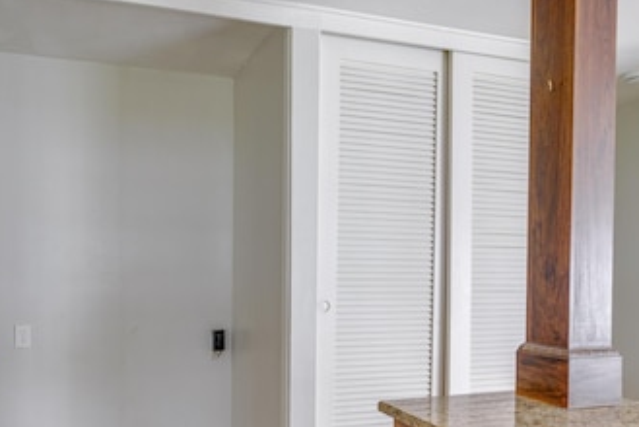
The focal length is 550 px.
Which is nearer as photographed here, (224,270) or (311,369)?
(311,369)

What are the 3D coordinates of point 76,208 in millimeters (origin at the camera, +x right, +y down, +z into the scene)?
(-1326, -22, 2916)

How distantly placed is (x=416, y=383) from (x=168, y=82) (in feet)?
6.93

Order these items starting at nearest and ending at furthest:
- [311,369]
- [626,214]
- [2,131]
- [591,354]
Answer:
1. [591,354]
2. [311,369]
3. [2,131]
4. [626,214]

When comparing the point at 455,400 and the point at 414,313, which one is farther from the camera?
the point at 414,313

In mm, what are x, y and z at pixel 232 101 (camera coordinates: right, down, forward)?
(-527, -638, 3315)

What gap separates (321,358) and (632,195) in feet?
8.69

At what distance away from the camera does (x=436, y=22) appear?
2.74 m

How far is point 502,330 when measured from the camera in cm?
287

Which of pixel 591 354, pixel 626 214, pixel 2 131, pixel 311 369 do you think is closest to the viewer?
pixel 591 354

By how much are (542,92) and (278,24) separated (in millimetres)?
1218

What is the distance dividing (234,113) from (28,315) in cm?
161

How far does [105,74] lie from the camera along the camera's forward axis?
3047 mm

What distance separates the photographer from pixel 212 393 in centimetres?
310

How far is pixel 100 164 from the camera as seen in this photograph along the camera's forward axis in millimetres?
2991

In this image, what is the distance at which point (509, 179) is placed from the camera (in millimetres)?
2934

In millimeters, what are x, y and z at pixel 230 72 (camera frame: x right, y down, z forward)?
(-521, -780, 3221)

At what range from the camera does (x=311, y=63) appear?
2511 mm

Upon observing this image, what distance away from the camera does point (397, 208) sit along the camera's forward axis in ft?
8.86

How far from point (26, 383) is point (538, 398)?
2.47 metres

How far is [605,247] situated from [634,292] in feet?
8.54

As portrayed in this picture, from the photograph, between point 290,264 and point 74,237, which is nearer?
point 290,264

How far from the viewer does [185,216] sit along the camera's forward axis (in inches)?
123
